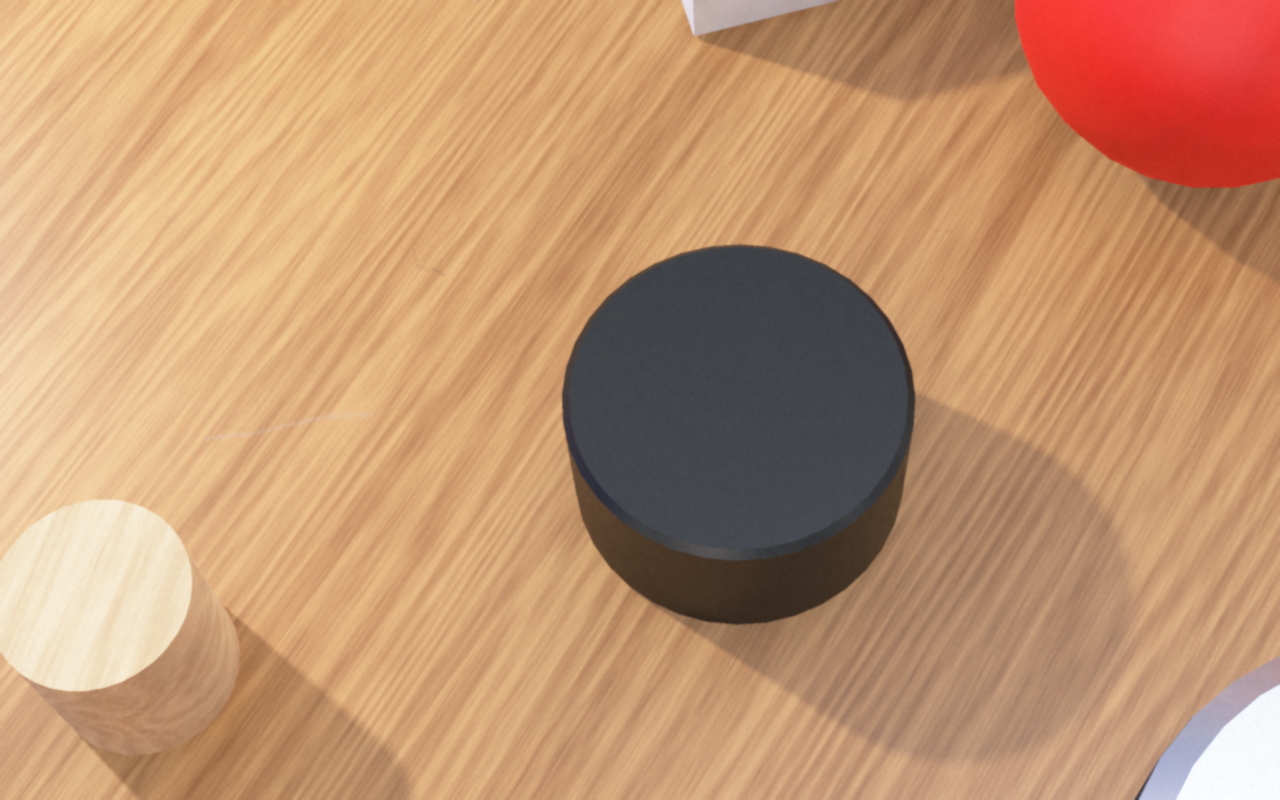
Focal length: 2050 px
(1) Verify: pixel (1088, 193) has smaller depth from the camera than the cylinder at pixel (738, 432).
1. No 2. Yes
Solution: 1
(2) From the camera's viewpoint, is pixel (863, 324) closer in than pixel (678, 6)?
1. No 2. Yes
Solution: 2
(3) Checking: how far is pixel (890, 436) from my camera right now?
1. 29.4 centimeters 2. 14.6 centimeters
Solution: 1
(4) So how far is the cylinder at pixel (738, 432) from pixel (863, 324)?
1. 1.5 centimeters 2. 2.5 centimeters
Solution: 2
(5) Would you say pixel (1216, 730) is behind pixel (1058, 183), depth-wise, from the camera's view?
1. Yes 2. No
Solution: 2
(6) How far does pixel (647, 428) lie from the point of view of this shot?
1. 19.2 centimeters 2. 29.6 centimeters
Solution: 2
